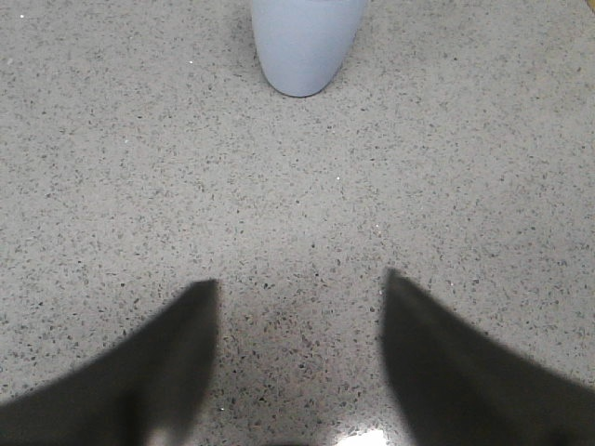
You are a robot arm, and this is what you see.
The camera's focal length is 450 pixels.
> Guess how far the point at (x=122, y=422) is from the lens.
Around 7.1 cm.
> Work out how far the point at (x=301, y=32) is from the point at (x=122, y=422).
Around 24.5 cm.
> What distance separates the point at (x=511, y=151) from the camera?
Around 34.6 cm.
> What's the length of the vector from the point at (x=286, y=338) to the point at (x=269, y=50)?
Around 18.5 cm.
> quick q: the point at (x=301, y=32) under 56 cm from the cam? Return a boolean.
True
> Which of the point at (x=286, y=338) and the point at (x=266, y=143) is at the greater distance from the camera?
The point at (x=266, y=143).
